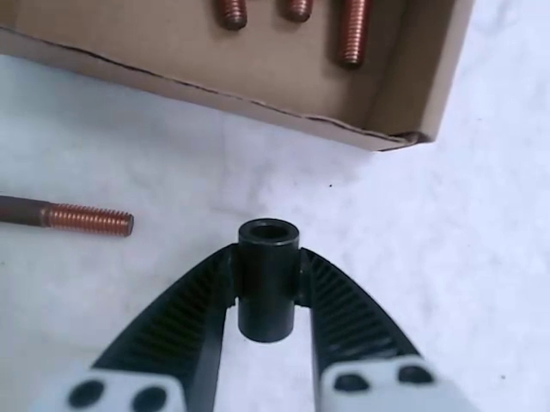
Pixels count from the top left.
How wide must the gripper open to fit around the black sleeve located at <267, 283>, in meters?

0.021 meters

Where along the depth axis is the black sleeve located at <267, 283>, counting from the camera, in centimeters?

12.3 centimeters

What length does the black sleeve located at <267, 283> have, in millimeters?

41 millimeters

